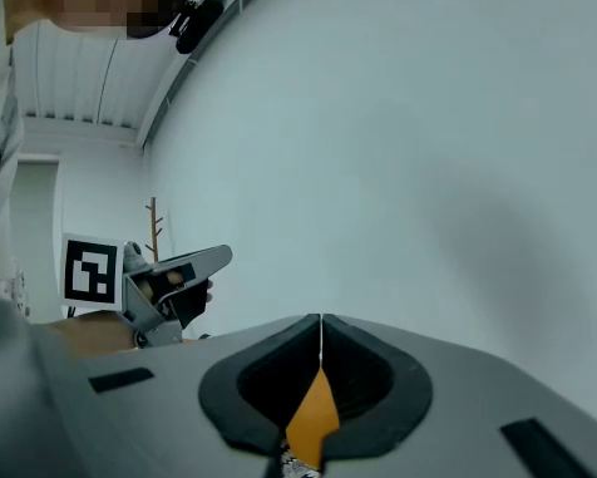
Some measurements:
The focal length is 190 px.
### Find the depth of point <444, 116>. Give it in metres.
0.325 metres.

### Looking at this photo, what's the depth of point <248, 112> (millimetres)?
734 millimetres.

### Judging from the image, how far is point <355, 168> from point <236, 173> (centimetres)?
55.3 centimetres.

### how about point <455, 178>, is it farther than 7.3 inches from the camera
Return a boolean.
True

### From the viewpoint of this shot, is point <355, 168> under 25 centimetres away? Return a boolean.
False

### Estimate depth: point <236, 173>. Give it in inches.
31.8 inches.

